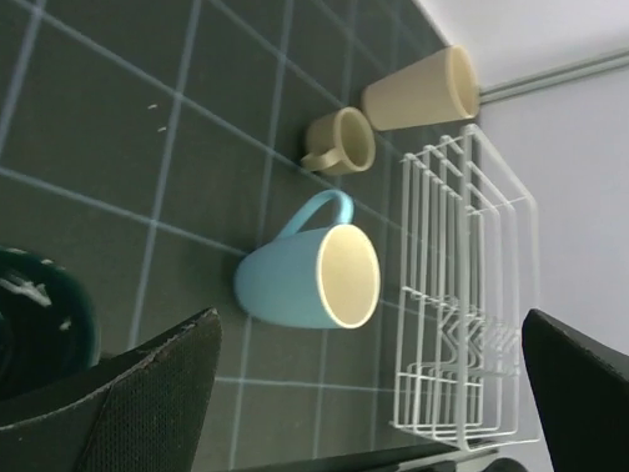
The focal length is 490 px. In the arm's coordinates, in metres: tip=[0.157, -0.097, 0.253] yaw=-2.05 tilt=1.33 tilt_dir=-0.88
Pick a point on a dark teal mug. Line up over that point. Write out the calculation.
Dark teal mug: pixel (38, 316)
Spot straight below the gripper: (80, 337)
Gap right in the image ~ -0.010 m
Gap up in the image ~ 0.011 m
Image right, in the arm's axes = (cos(yaw), sin(yaw)) = (cos(-2.05), sin(-2.05)) = (-0.461, -0.887)
Image up, in the arm's axes = (-sin(yaw), cos(yaw)) = (0.887, -0.461)
Move = gap right * image right + gap up * image up = -0.010 * (-0.461, -0.887) + 0.011 * (0.887, -0.461) = (0.014, 0.004) m
Target = tip + move = (0.157, -0.097) + (0.014, 0.004) = (0.171, -0.093) m
Distance to move = sqrt(0.014**2 + 0.004**2) = 0.015 m
Already lined up (within 0.02 m)? 0.015 < 0.02, so yes
